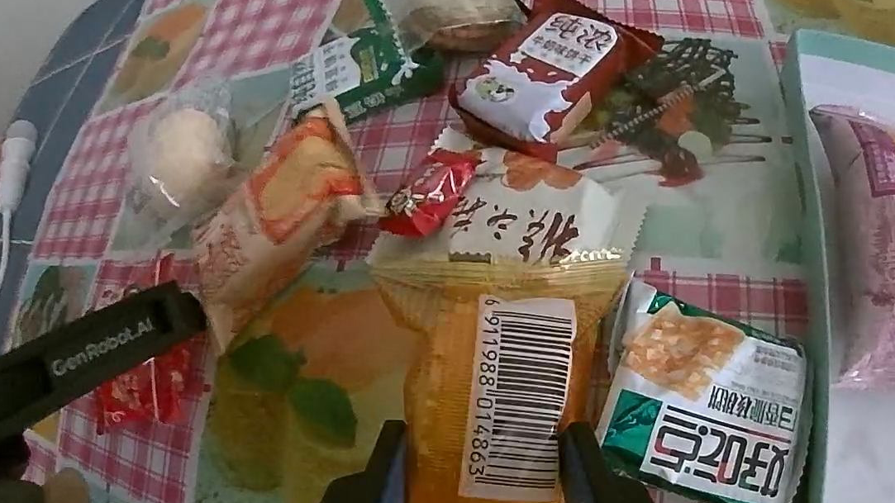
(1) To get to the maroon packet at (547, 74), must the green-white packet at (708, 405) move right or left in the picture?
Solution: left
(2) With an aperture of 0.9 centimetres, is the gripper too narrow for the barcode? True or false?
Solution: true
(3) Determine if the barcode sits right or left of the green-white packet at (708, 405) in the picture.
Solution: left
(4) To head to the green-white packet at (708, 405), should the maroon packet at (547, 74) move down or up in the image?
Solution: down
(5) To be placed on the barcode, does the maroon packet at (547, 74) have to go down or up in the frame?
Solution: down
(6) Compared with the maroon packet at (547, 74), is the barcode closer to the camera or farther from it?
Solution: closer
